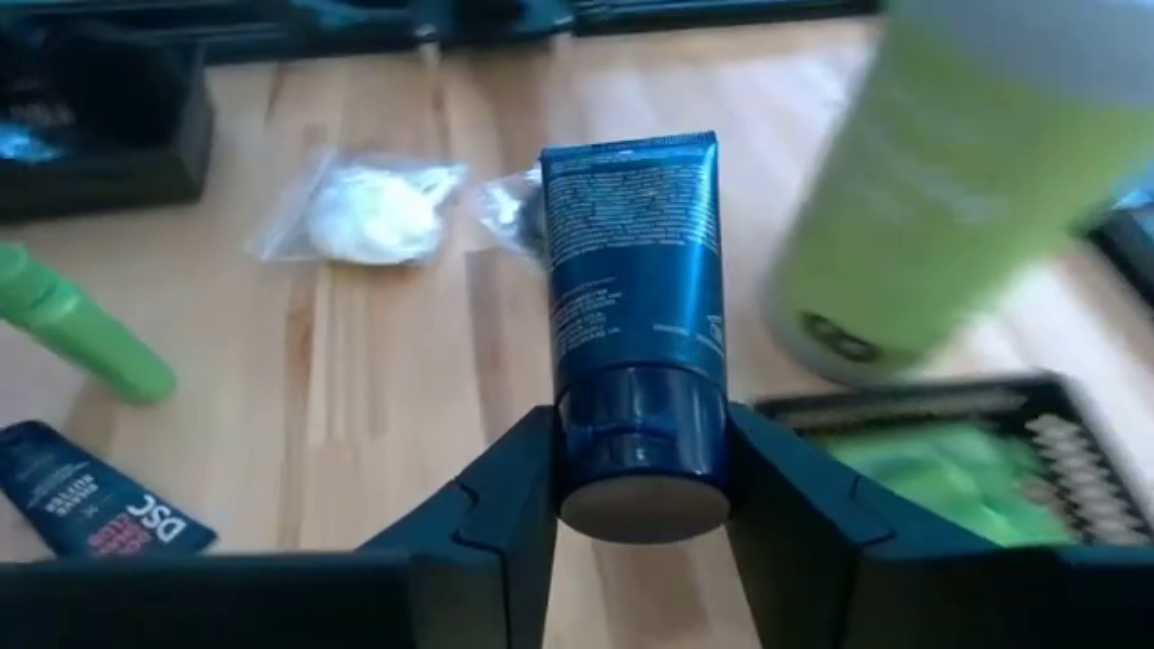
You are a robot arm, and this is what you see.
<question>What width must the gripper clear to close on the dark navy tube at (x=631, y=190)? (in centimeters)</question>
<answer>Around 2.8 cm</answer>
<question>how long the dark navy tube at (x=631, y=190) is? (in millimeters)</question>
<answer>Around 70 mm</answer>
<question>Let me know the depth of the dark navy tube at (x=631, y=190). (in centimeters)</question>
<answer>Around 10.0 cm</answer>
